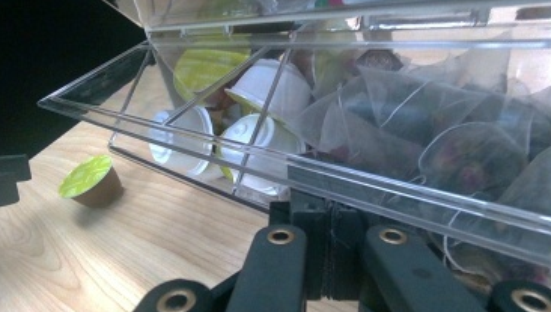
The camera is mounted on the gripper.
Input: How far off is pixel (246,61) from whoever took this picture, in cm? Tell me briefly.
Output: Pixel (246,61) sits about 20.3cm away.
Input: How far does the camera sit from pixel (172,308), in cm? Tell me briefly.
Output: Looks like 5.4cm.
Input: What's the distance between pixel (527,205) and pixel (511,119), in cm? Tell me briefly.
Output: Approximately 3.7cm.
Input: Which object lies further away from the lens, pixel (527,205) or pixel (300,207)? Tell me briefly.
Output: The farther one is pixel (527,205).
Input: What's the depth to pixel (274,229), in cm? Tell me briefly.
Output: The depth is 7.4cm.
